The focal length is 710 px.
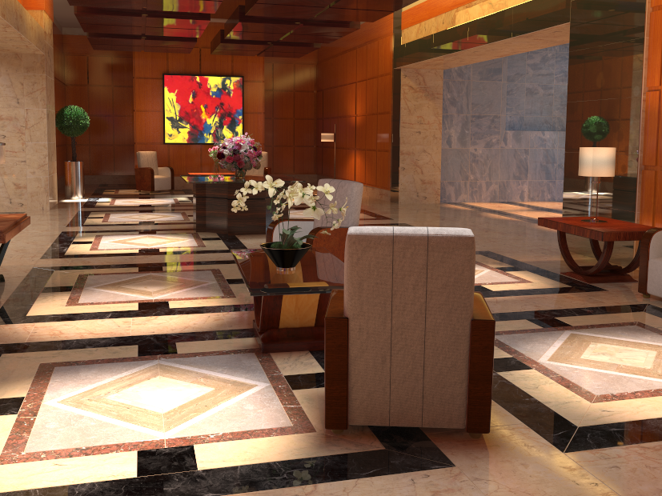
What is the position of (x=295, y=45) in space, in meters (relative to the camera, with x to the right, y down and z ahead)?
(-0.76, -4.37, 15.06)

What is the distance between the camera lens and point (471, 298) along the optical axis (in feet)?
9.98

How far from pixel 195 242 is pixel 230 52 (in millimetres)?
8537

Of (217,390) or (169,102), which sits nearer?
(217,390)

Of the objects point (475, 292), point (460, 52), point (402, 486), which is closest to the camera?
point (402, 486)

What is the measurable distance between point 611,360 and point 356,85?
1323cm

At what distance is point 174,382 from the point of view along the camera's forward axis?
3944mm

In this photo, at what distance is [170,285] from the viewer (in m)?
6.45

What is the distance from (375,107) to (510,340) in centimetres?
1128

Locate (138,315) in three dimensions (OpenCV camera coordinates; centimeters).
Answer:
(-144, 50, 536)

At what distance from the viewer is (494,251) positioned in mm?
8497

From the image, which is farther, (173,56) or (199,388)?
(173,56)

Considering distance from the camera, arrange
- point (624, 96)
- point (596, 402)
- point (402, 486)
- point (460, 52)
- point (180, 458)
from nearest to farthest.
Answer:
1. point (402, 486)
2. point (180, 458)
3. point (596, 402)
4. point (624, 96)
5. point (460, 52)

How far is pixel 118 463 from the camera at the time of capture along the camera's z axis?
2980 millimetres

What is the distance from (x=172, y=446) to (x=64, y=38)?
1794 cm

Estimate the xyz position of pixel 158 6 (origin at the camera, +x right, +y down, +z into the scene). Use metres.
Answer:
(-2.60, -3.64, 10.54)

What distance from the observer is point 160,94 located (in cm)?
1737

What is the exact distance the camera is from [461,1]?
36.8 ft

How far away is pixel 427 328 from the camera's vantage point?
3084 mm

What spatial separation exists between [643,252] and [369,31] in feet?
36.4

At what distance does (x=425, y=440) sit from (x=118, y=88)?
17.9m

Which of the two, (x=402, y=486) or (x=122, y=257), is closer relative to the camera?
(x=402, y=486)

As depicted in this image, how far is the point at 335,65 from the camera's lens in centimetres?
1844
